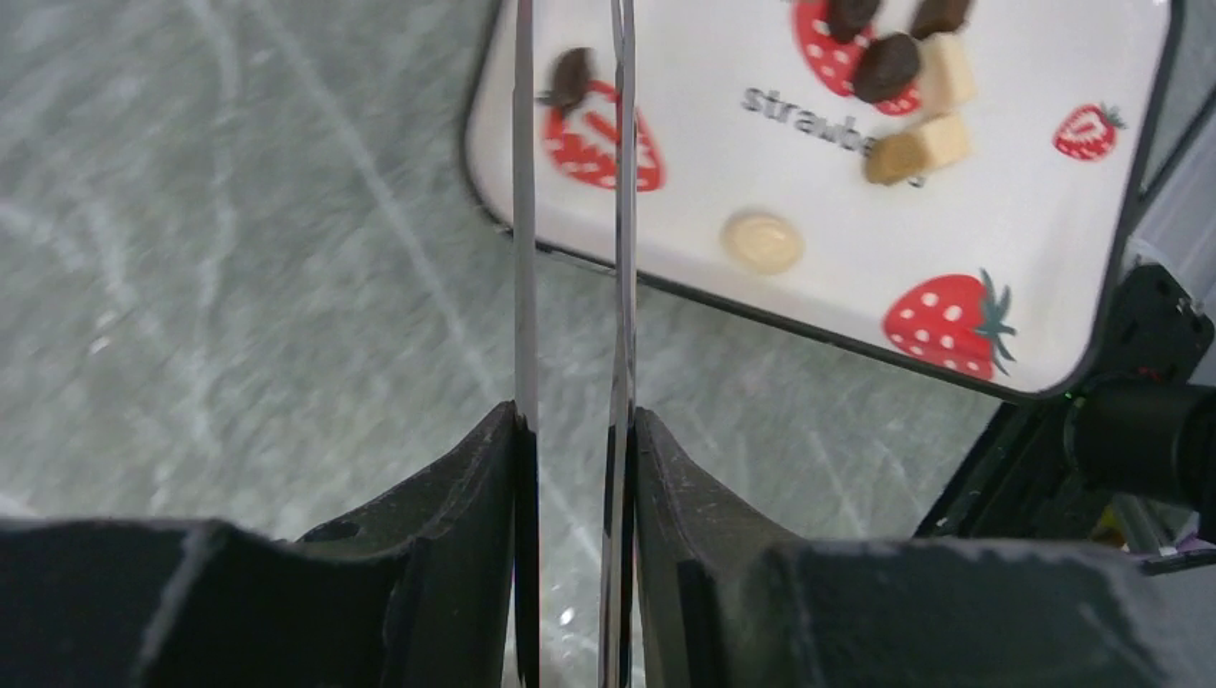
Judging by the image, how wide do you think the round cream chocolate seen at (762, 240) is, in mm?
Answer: About 36 mm, judging by the image.
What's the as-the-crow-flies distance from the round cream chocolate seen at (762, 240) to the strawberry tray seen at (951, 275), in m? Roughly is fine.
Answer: Looks like 0.12 m.
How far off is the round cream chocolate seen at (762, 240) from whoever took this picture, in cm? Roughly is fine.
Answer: It's roughly 29 cm from the lens.
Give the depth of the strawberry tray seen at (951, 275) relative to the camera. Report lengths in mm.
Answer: Estimated at 327 mm.
